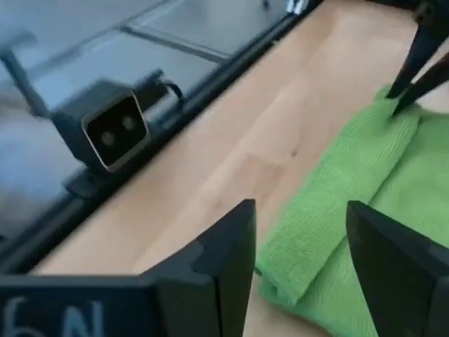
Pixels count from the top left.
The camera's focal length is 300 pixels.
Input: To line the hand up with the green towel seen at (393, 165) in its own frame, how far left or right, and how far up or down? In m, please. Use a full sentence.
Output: Aligning the claw with the green towel seen at (393, 165) in gripper coordinates takes 0.082 meters right and 0.020 meters down.
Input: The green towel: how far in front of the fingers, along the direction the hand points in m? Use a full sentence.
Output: Counting only the direction the gripper points, the green towel is ahead of the jaw tips by 0.116 meters.
